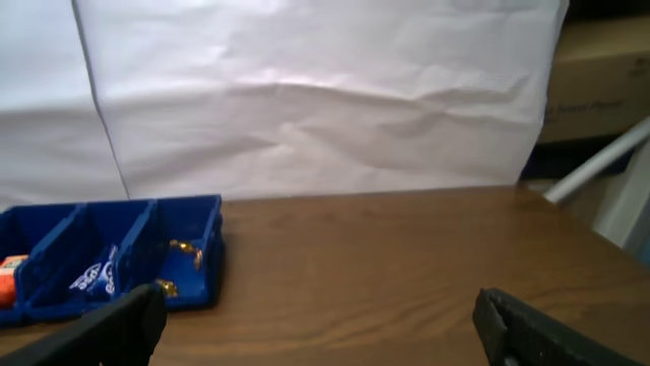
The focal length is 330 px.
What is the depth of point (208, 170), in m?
0.613
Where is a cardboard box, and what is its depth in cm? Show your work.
Position in the image: (599, 75)
Edges: (594, 21), (594, 136)
Size in the image = 136 − 21 = 115 px
Actual size ≈ 23.5 cm
Distance from the camera = focal length × actual size / size in the image = 330 × 23.5 / 115 = 67.4 cm
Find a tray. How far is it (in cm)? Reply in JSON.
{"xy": [198, 220], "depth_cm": 51.2}
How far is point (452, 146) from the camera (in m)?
0.642
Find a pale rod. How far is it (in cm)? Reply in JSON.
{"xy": [599, 162], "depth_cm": 69.6}
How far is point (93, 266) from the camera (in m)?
0.449
